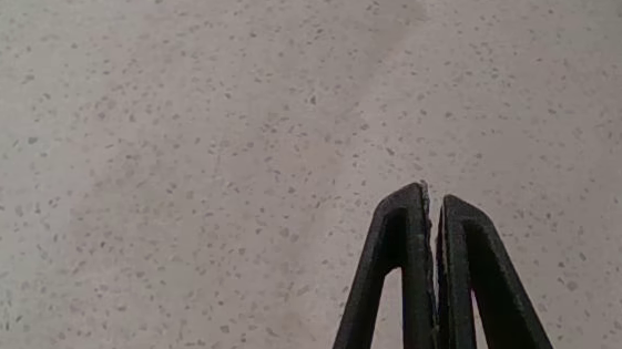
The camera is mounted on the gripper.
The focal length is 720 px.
Say whether the spot at (x=371, y=75) is located less than 71 centimeters from the camera that shot this.
=> Yep
I'd like the distance from the camera to the spot at (x=139, y=119). (in centimetres) Roughly is fine.
=> 38 centimeters
How far from the camera would you say the spot at (x=387, y=114) is? (in centimetres) Roughly is fine.
=> 38 centimeters
What's the camera's distance to the spot at (x=607, y=253)? (in centimetres) Roughly is fine.
=> 33 centimeters
